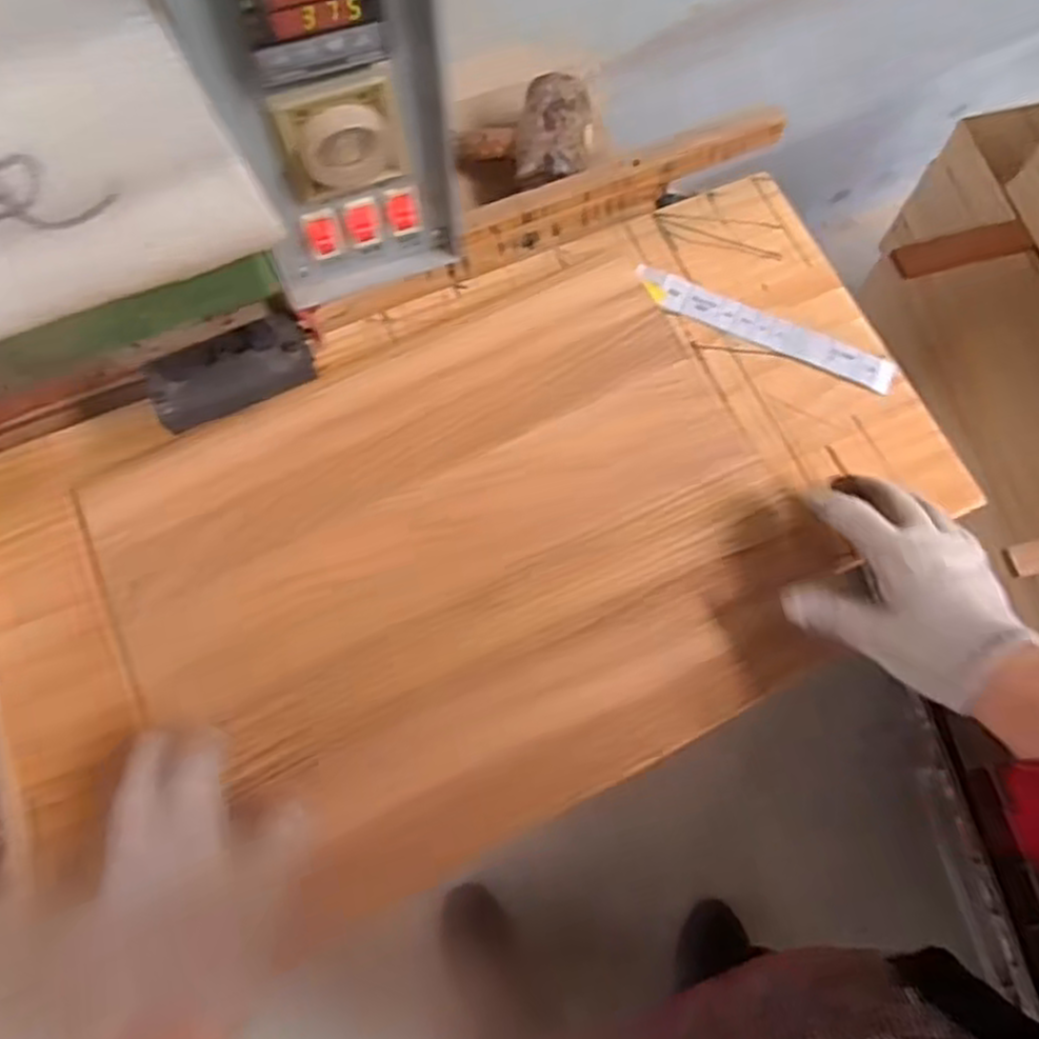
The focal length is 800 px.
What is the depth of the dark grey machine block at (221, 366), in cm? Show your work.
Edges: (152, 405), (310, 339)
Real size ≈ 10.6 cm
Size in pixels = √((310 − 152)² + (405 − 339)²) = 171 px
Depth = focal length × real size ÷ size in pixels = 800 × 10.6 ÷ 171 = 49.6 cm
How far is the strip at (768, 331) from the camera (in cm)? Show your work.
Edges: (642, 283), (895, 383)
Real size ≈ 20.9 cm
Size in pixels = √((895 − 642)² + (383 − 283)²) = 272 px
Depth = focal length × real size ÷ size in pixels = 800 × 20.9 ÷ 272 = 61.5 cm
